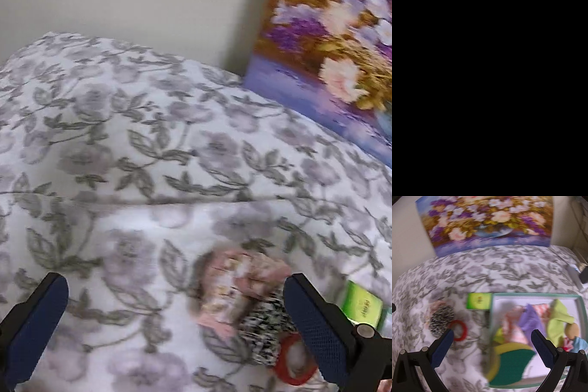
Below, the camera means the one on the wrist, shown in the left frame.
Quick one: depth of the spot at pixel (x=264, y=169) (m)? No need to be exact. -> approx. 0.34 m
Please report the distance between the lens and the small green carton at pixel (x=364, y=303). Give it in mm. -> approx. 241 mm
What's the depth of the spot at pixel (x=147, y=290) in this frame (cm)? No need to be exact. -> approx. 24 cm
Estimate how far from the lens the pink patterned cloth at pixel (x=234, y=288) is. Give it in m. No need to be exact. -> approx. 0.24 m
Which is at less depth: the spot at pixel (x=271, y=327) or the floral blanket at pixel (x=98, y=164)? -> the spot at pixel (x=271, y=327)
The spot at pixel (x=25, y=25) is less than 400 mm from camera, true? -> no
